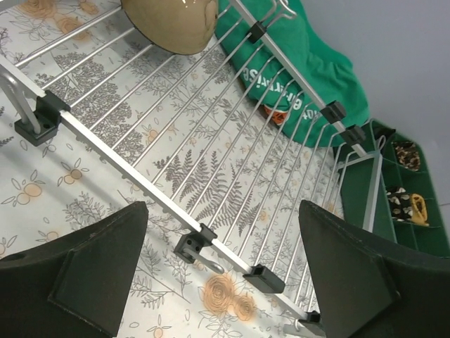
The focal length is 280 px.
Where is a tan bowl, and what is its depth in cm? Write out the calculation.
Location: (180, 26)
Edges: (136, 27), (215, 27)
Size in the image = 215 − 136 = 79 px
Physical size ≈ 8.6 cm
Depth = focal length × physical size ÷ size in the image = 280 × 8.6 ÷ 79 = 30.5 cm
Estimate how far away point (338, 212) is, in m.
0.49
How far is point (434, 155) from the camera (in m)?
0.61
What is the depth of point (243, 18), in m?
0.40
